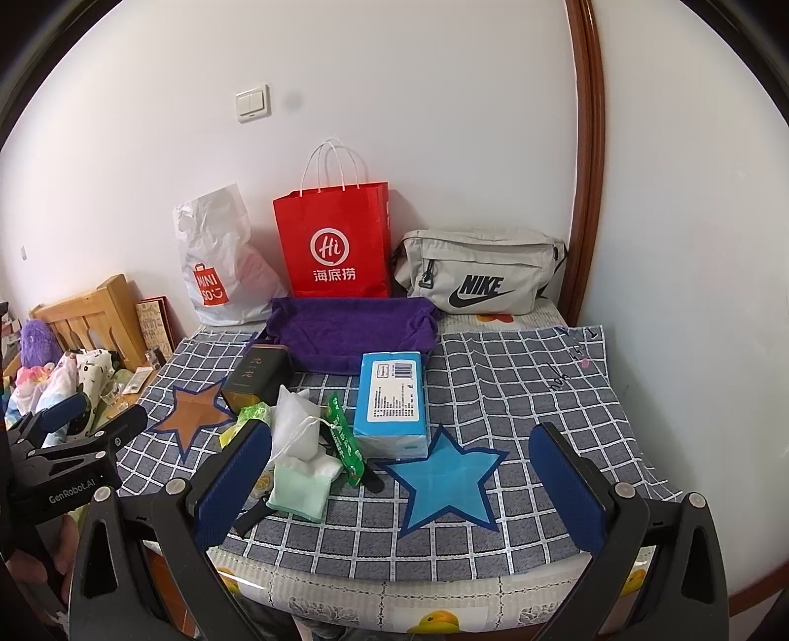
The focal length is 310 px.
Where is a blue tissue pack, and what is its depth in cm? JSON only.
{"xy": [390, 423], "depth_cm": 35.8}
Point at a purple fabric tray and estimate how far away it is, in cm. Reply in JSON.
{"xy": [327, 335], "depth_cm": 60.7}
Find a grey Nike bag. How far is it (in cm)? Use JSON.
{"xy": [469, 272], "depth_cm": 60.6}
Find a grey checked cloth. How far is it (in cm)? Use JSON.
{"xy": [491, 386], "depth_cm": 46.9}
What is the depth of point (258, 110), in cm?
51.4
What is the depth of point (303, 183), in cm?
63.3
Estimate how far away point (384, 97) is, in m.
0.521
